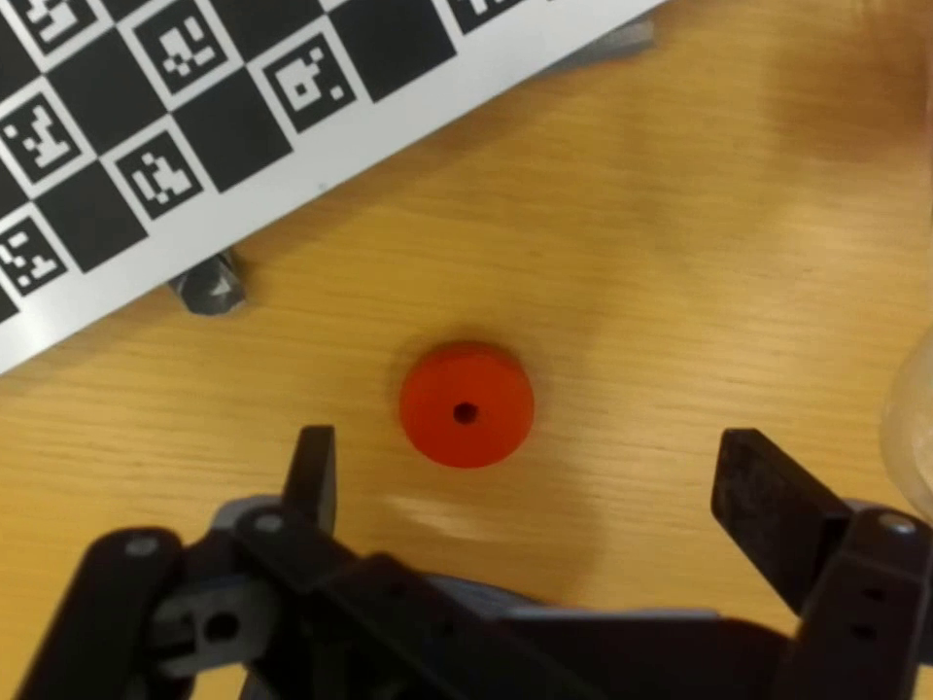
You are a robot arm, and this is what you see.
Verify: width of the round orange block > 6 cm? Write 1 for yes and 0 for no.
0
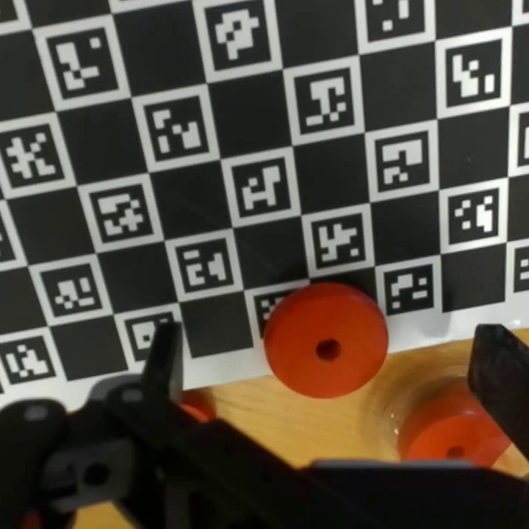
Verify: width of the orange round block @ (328, 331) > 5 cm? Write 1 for yes and 0 for no.
0
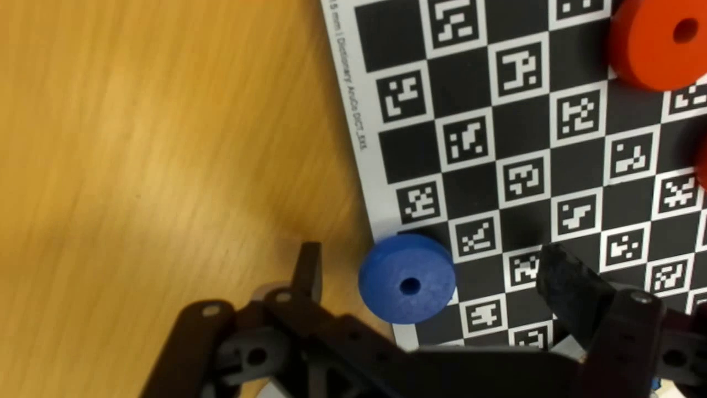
Verify: width of the round blue block > 2 cm? Write 1 for yes and 0 for no.
1
